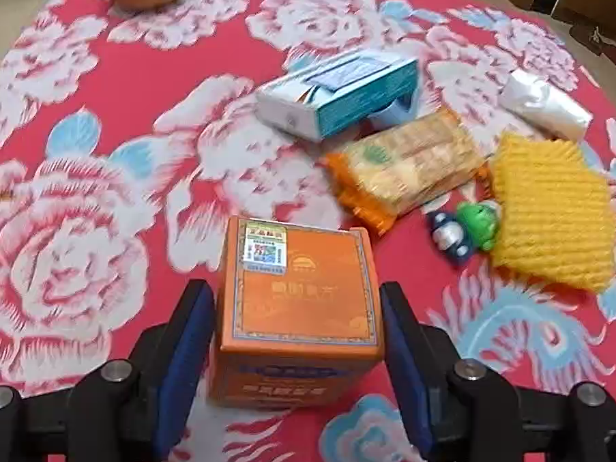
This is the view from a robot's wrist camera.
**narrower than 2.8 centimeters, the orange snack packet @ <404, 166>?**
No

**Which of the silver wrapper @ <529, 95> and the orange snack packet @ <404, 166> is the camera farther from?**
The silver wrapper

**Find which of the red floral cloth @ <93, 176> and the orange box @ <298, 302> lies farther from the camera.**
The red floral cloth

